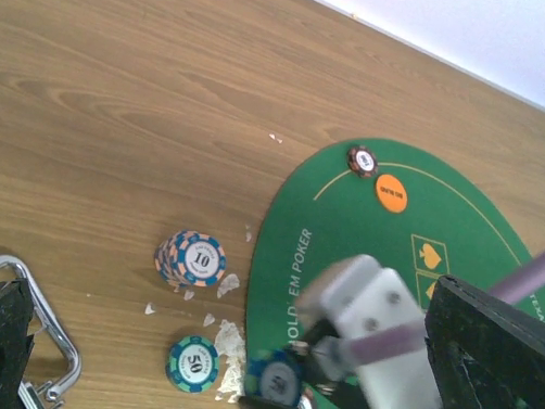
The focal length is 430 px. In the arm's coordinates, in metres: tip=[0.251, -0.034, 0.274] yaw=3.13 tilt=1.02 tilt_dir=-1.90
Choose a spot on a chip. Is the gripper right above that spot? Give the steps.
Chip: at (193, 357)
Spot straight below the gripper: (65, 361)
Error right in the image ≈ 0.093 m
Error up in the image ≈ 0.003 m
Image right, in the arm's axes = (cos(yaw), sin(yaw)) = (cos(3.13), sin(3.13)) = (-1.000, 0.012)
Image up, in the arm's axes = (-sin(yaw), cos(yaw)) = (-0.012, -1.000)
Move = error right × image right + error up × image up = 0.093 × (-1.000, 0.012) + 0.003 × (-0.012, -1.000) = (-0.093, -0.002) m
Goal = tip + move = (0.251, -0.034) + (-0.093, -0.002) = (0.158, -0.036) m
Distance to move = √((-0.093)² + (-0.002)²) = 0.093 m
Lined up (within 0.02 m)? 0.093 ≥ 0.02, so no
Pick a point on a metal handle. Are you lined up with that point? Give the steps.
Metal handle: at (55, 387)
Spot straight below the gripper: (65, 361)
Error right in the image ≈ -0.005 m
Error up in the image ≈ -0.017 m
Image right, in the arm's axes = (cos(yaw), sin(yaw)) = (cos(3.13), sin(3.13)) = (-1.000, 0.012)
Image up, in the arm's axes = (-sin(yaw), cos(yaw)) = (-0.012, -1.000)
Move = error right × image right + error up × image up = -0.005 × (-1.000, 0.012) + (-0.017) × (-0.012, -1.000) = (0.005, 0.017) m
Goal = tip + move = (0.251, -0.034) + (0.005, 0.017) = (0.256, -0.017) m
Distance to move = √(0.005² + 0.017²) = 0.018 m
Lined up (within 0.02 m)? 0.018 < 0.02, so yes
